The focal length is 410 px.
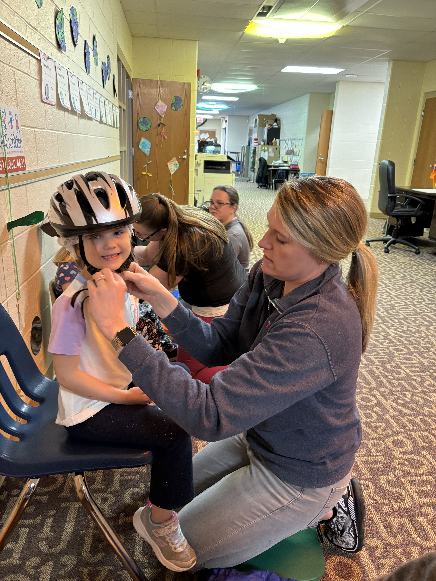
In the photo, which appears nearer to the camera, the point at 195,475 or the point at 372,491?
the point at 195,475

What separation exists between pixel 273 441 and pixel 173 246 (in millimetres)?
1055

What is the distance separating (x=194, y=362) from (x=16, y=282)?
0.98 m

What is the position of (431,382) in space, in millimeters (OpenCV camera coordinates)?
(1299, 560, 2482)

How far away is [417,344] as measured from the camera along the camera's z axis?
9.85 ft

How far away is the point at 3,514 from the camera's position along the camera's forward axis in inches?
55.9

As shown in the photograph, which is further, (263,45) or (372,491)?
(263,45)

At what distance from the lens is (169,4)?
4867 millimetres

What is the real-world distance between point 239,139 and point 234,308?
69.3 feet

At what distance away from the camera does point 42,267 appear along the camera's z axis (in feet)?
6.19

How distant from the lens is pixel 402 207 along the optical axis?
6.02 meters

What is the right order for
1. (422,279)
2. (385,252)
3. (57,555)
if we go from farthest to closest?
(385,252) > (422,279) > (57,555)

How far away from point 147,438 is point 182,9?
5493mm

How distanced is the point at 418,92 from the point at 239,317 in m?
8.33

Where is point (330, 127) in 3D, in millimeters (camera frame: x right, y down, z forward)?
(3023, -4389, 11016)

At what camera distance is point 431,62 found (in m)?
7.46

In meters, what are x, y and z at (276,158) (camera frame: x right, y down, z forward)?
(2.20, -4.96, 15.38)

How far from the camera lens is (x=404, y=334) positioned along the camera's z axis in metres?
3.16

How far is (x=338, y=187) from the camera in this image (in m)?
1.03

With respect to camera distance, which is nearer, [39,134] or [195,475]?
[195,475]

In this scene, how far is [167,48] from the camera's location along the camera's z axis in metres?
6.46

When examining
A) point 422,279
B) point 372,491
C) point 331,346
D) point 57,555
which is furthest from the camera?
point 422,279

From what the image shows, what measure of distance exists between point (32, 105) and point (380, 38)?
6.24 meters
